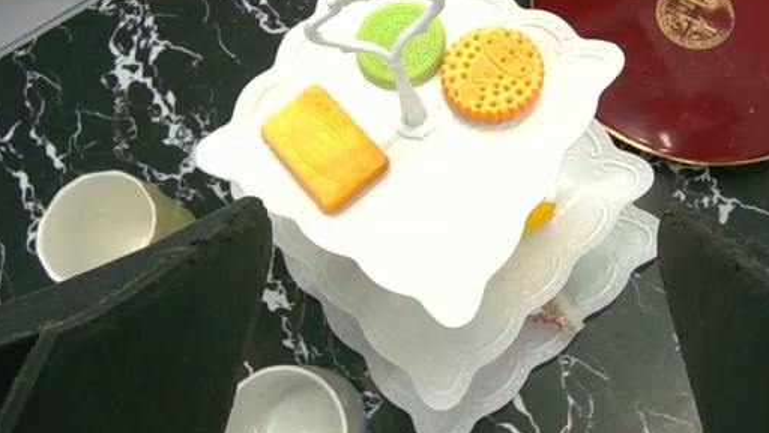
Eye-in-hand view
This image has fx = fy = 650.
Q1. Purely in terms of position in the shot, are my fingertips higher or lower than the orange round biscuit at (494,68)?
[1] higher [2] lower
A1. [2] lower

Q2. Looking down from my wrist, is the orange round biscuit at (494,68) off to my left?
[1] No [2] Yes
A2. [1] No

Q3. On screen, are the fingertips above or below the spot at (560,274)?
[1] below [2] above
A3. [2] above

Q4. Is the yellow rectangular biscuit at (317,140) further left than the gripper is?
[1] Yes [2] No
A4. [1] Yes

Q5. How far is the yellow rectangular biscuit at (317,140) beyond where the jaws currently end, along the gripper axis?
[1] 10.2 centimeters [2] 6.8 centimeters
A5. [1] 10.2 centimeters

